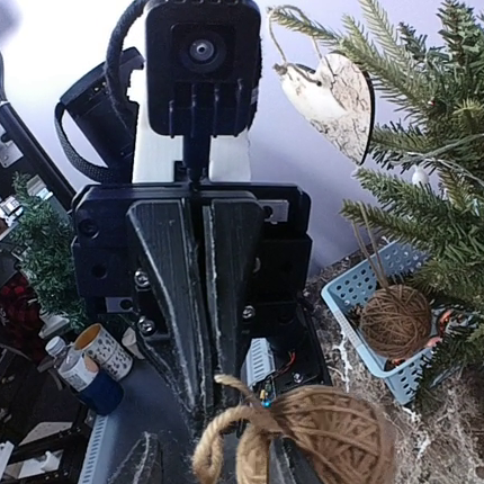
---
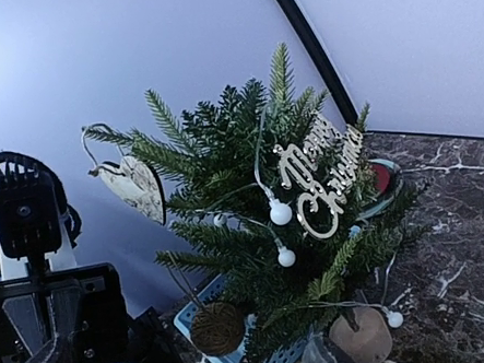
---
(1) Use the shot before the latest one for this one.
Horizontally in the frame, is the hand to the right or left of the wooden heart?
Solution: left
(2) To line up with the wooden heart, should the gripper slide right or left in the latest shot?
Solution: left
